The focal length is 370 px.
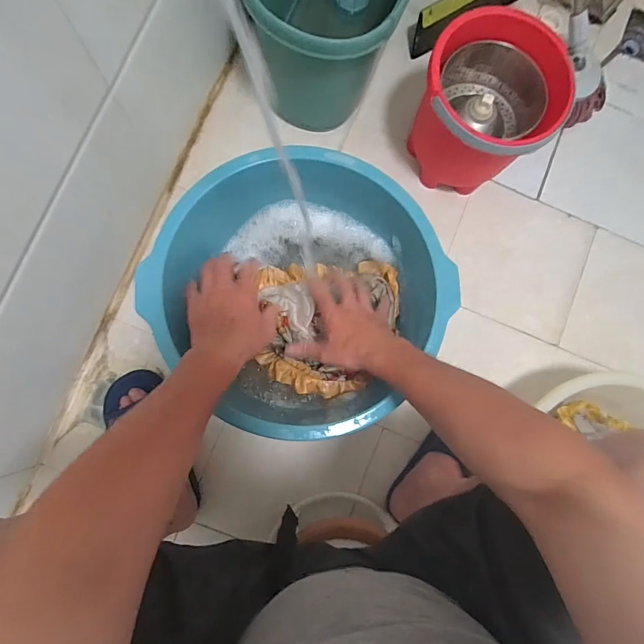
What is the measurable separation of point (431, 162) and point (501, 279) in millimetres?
287

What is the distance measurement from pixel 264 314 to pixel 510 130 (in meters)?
0.620

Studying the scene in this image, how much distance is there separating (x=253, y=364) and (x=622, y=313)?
2.633ft

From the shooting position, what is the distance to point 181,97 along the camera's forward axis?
70.4 cm

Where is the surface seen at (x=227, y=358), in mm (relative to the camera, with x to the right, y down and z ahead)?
(-105, 42, 413)

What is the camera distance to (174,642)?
0.981 feet

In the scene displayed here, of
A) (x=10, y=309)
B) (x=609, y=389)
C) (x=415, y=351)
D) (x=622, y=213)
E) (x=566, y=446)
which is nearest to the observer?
(x=566, y=446)

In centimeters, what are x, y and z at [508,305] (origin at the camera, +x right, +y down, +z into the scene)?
(39.8, -3.3, 80.5)

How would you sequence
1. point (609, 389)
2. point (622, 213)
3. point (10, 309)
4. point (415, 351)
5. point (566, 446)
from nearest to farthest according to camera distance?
point (566, 446) < point (415, 351) < point (10, 309) < point (609, 389) < point (622, 213)

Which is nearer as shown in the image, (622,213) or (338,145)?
(338,145)

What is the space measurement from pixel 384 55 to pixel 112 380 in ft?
2.885

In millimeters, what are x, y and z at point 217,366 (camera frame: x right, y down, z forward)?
(-112, 48, 396)

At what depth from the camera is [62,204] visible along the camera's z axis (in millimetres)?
524

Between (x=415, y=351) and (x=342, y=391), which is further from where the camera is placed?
(x=342, y=391)

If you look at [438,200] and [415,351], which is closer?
[415,351]

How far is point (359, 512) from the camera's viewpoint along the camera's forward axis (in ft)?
2.354

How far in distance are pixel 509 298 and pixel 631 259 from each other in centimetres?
28.1

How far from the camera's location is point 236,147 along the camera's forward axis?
2.690ft

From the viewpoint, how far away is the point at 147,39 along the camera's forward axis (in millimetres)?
566

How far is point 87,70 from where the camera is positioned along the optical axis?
47.7cm

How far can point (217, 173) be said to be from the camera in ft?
1.693

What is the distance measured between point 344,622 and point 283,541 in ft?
0.732

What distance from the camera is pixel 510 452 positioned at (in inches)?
11.54
